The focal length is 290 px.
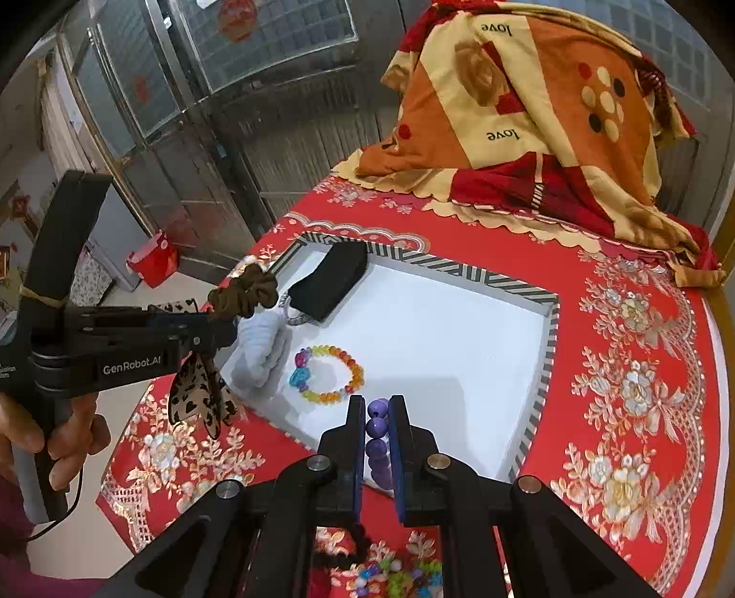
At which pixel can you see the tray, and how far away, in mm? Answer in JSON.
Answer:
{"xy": [548, 345], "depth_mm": 229}

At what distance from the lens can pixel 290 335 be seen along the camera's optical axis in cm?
32.5

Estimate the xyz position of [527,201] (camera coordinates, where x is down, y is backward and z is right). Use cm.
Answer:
(-15.5, -38.4, 24.2)

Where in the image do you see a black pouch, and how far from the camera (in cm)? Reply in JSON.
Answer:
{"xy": [332, 283], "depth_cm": 32.7}

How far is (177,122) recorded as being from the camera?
2.732 feet

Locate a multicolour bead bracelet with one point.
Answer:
(329, 373)

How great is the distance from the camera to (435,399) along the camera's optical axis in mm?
246

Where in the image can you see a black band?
(359, 540)

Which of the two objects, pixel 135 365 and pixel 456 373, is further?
pixel 456 373

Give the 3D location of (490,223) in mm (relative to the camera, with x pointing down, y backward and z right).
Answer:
(-112, -388, 175)

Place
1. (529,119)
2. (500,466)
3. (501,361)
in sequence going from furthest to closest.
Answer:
1. (529,119)
2. (501,361)
3. (500,466)

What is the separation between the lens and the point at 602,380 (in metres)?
0.215

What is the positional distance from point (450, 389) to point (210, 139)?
1.234 metres

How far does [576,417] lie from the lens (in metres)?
0.204

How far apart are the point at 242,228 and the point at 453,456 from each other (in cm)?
137.4

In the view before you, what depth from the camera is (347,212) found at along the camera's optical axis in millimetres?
476

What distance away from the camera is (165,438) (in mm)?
267

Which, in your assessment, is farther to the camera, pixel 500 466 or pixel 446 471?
pixel 500 466

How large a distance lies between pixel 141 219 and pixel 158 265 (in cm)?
55.6

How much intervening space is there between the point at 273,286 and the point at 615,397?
1.086 feet

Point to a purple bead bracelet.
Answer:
[378, 440]

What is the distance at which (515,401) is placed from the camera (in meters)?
0.227
